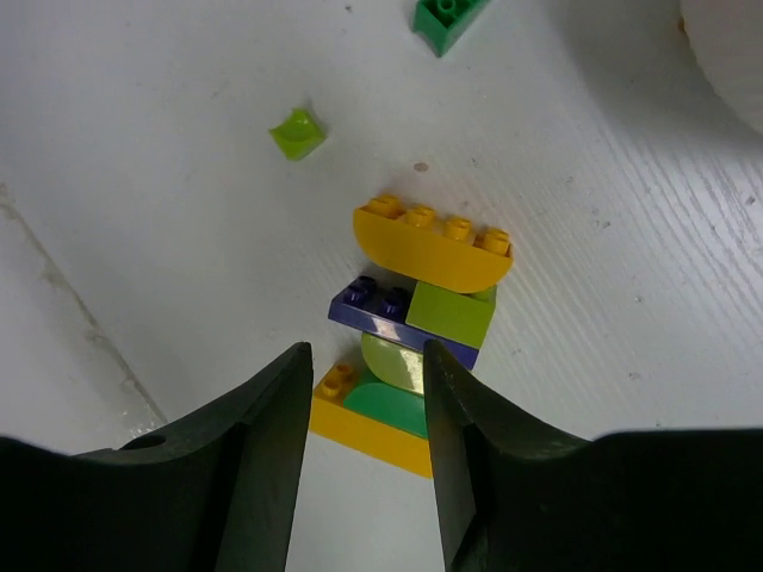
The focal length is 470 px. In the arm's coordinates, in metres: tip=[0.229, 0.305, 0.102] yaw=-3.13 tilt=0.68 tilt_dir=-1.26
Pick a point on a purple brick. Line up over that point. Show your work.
Purple brick: at (364, 306)
Where the gripper would land: (398, 311)
Offset right in the picture ≈ -0.014 m
Offset up in the picture ≈ 0.001 m
Picture right, in the arm's axes = (cos(yaw), sin(yaw)) = (cos(-3.13), sin(-3.13)) = (-1.000, -0.012)
Picture up, in the arm's axes = (-sin(yaw), cos(yaw)) = (0.012, -1.000)
Move = offset right × picture right + offset up × picture up = -0.014 × (-1.000, -0.012) + 0.001 × (0.012, -1.000) = (0.014, -0.001) m
New position = tip + move = (0.229, 0.305) + (0.014, -0.001) = (0.243, 0.304) m
Distance to move = √(0.014² + (-0.001)²) = 0.014 m
Already lined up (within 0.02 m)? 0.014 < 0.02, so yes
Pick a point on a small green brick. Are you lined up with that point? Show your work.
Small green brick: at (448, 315)
Where the gripper would land: (398, 311)
Offset right in the picture ≈ 0.021 m
Offset up in the picture ≈ 0.001 m
Picture right, in the arm's axes = (cos(yaw), sin(yaw)) = (cos(-3.13), sin(-3.13)) = (-1.000, -0.012)
Picture up, in the arm's axes = (-sin(yaw), cos(yaw)) = (0.012, -1.000)
Move = offset right × picture right + offset up × picture up = 0.021 × (-1.000, -0.012) + 0.001 × (0.012, -1.000) = (-0.021, -0.001) m
New position = tip + move = (0.229, 0.305) + (-0.021, -0.001) = (0.208, 0.304) m
Distance to move = √((-0.021)² + (-0.001)²) = 0.021 m
Lined up (within 0.02 m)? 0.021 ≥ 0.02, so no
